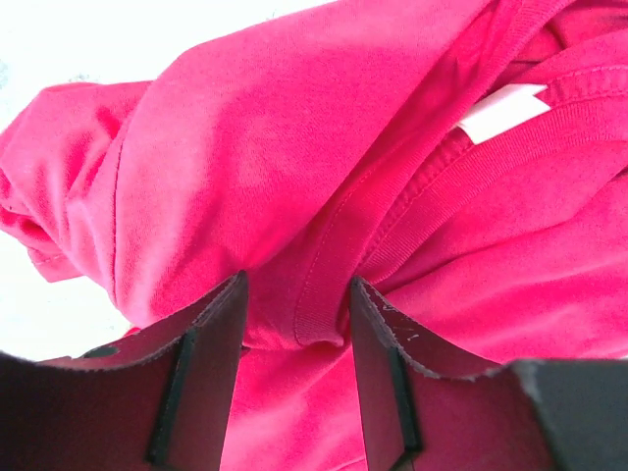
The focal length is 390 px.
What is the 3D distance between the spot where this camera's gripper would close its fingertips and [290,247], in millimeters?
15

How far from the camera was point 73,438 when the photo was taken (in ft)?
0.16

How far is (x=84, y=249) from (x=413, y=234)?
122 millimetres

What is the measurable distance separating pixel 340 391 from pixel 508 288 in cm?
8.6

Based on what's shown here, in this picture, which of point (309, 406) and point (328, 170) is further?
point (309, 406)

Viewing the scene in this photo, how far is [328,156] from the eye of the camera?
13.0cm

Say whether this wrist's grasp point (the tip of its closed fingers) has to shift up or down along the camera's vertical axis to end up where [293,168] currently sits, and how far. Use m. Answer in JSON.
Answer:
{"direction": "up", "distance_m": 0.041}

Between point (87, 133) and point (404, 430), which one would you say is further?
point (87, 133)

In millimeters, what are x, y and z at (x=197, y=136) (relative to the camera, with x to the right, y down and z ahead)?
(-37, -32, 122)

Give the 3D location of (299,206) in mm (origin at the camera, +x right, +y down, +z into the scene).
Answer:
(-4, -11, 131)

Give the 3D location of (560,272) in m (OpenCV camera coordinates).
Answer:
(0.108, 0.015, 0.165)

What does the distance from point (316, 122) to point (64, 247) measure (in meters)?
0.10

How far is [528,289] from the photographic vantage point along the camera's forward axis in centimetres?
16.6

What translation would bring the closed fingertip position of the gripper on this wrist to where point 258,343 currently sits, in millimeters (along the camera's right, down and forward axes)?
(-16, 25, 6)

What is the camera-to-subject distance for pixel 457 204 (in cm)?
15.0

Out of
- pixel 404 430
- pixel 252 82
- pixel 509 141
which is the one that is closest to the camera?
pixel 404 430

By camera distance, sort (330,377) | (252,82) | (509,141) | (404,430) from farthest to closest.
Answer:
(330,377)
(509,141)
(252,82)
(404,430)

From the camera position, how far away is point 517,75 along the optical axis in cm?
15.0

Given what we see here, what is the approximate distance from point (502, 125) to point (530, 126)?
1.3 cm

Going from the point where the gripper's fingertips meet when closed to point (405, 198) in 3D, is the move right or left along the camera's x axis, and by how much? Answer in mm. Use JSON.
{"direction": "right", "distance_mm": 42}

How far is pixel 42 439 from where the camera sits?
44mm

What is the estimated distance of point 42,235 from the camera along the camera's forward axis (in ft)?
0.49

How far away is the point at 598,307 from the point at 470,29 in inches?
5.34

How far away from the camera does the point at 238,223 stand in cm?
13.1

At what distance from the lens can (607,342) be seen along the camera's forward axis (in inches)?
7.07

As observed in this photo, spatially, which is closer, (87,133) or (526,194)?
(87,133)

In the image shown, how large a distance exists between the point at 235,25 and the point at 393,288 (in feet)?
0.40
